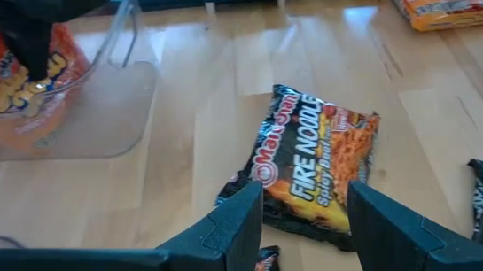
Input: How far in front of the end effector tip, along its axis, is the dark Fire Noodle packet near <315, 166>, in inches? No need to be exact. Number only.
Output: 5
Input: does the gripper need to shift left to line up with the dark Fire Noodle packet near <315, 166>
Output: nope
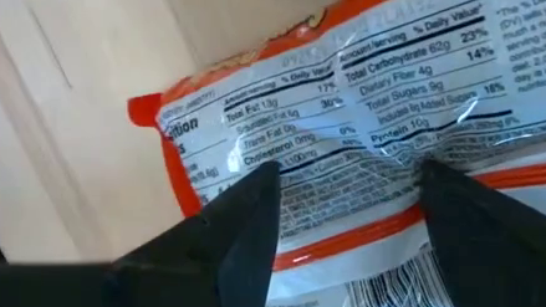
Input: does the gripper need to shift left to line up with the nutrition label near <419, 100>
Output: nope
